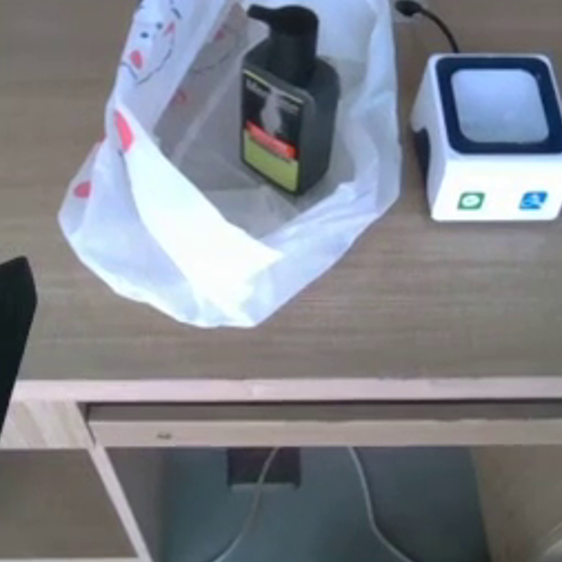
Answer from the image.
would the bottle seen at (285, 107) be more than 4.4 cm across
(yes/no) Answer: yes
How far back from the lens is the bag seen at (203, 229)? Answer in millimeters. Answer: 395
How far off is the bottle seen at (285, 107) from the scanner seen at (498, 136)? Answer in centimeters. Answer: 14
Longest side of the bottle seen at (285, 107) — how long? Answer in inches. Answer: 5
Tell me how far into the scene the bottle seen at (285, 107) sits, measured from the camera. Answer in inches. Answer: 18
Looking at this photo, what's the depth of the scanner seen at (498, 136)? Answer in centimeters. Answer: 48
